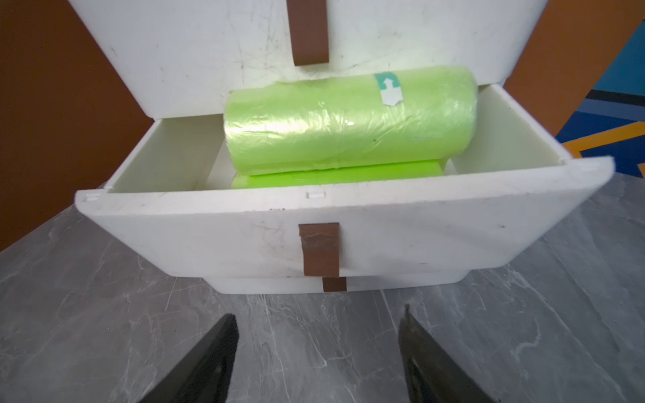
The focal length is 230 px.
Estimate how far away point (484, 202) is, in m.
0.104
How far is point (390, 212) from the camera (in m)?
0.108
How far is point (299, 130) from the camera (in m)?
0.120
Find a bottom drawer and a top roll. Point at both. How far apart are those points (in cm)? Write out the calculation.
Bottom drawer: pixel (460, 221), depth ≈ 11.5 cm
Top roll: pixel (326, 123), depth ≈ 11.8 cm
Difference in the image plane ≈ 8.3 cm
Depth difference = 11.8 - 11.5 = 0.3 cm
Total distance = √(difference in the image plane² + depth difference²) = √(8.3² + 0.3²) = 8.3 cm
